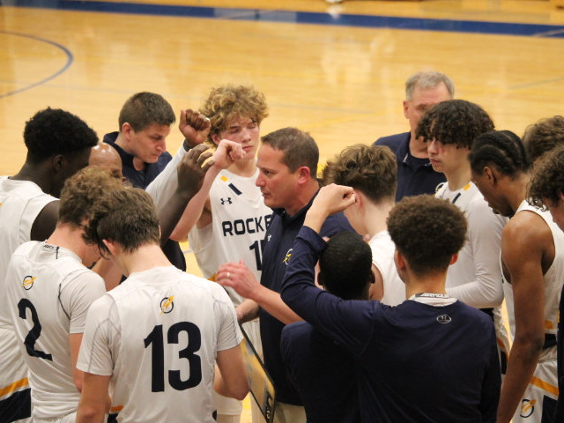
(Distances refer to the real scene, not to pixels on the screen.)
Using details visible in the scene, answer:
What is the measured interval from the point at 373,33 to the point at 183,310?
35.2 metres

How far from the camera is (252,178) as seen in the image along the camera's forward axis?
11.0 metres

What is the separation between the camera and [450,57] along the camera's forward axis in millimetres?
35775

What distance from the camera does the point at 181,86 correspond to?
31.3 meters

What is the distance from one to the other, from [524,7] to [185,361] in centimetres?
4345

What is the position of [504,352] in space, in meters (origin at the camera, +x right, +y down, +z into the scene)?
(1.19, 0.76, 9.39)

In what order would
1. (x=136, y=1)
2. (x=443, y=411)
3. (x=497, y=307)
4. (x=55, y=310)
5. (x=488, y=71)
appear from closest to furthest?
(x=443, y=411) → (x=55, y=310) → (x=497, y=307) → (x=488, y=71) → (x=136, y=1)

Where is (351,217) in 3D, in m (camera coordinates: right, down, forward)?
(0.33, 0.03, 8.41)

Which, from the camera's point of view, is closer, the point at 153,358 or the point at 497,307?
the point at 153,358

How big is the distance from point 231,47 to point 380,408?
109 feet

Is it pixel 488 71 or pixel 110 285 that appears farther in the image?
pixel 488 71

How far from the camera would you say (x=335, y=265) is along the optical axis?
21.5ft

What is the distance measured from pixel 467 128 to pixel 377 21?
36663 mm

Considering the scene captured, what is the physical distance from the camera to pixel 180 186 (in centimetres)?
906

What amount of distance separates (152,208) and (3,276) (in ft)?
6.06

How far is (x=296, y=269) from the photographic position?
263 inches

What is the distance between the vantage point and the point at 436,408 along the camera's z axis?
6148 millimetres

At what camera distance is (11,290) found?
7839mm

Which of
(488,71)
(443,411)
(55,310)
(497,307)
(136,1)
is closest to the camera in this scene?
(443,411)

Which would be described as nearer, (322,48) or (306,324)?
(306,324)

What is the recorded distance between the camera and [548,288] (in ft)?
26.4

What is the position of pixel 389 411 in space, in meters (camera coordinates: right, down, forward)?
(0.38, 0.71, 6.22)

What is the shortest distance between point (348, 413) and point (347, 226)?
6.54ft
